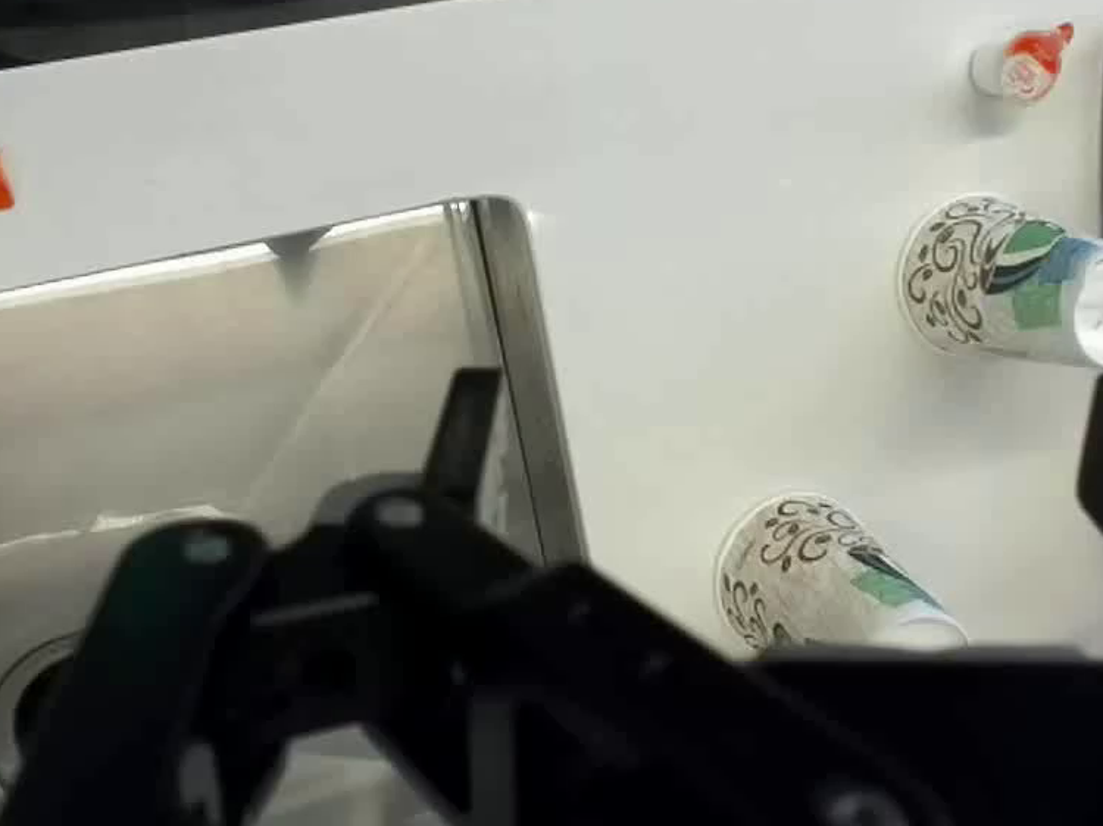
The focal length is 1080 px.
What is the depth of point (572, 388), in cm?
50.3
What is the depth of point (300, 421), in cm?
65.0
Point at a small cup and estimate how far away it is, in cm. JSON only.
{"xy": [1027, 291], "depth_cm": 45.5}
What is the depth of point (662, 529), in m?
0.526
